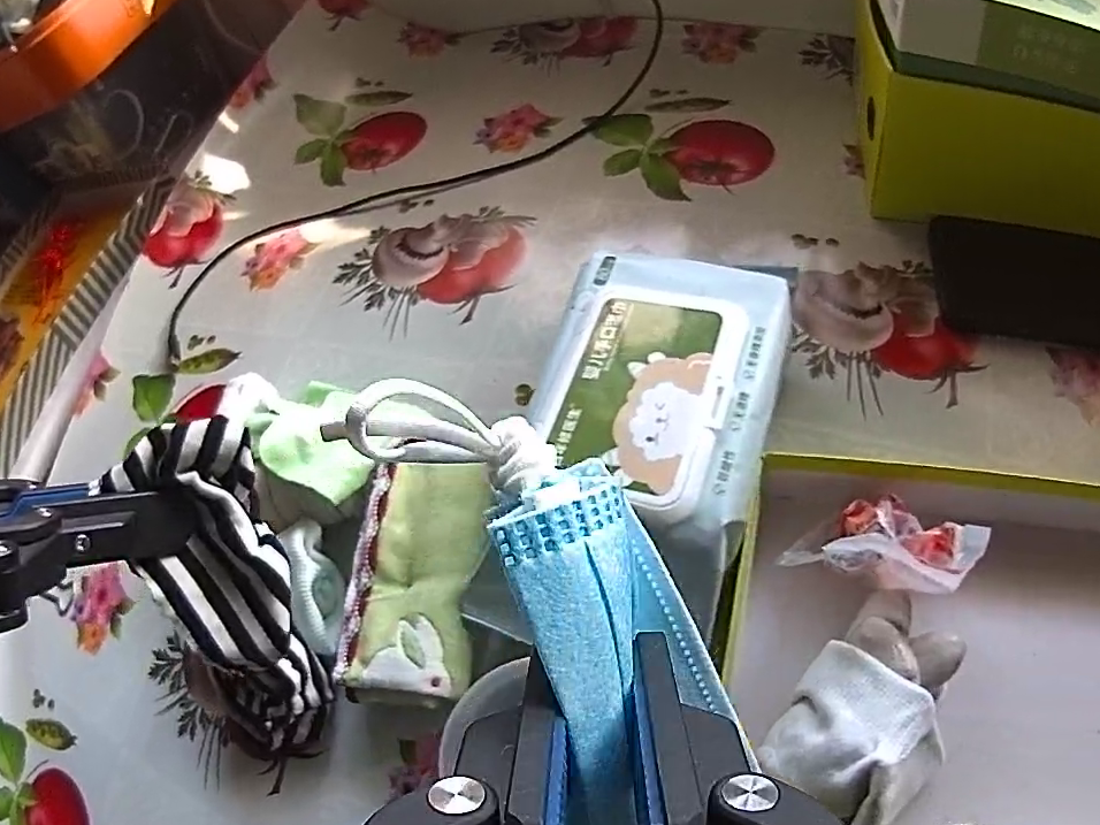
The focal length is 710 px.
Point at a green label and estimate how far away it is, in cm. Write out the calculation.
Location: (633, 410)
Endpoints: (578, 370), (705, 410)
Size in pixels = √((705 − 578)² + (410 − 370)²) = 133 px
Actual size ≈ 4.9 cm
Distance from the camera = focal length × actual size ÷ size in pixels = 710 × 4.9 ÷ 133 = 26.2 cm
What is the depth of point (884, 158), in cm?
31.6
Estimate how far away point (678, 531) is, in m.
0.228
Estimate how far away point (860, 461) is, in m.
0.255
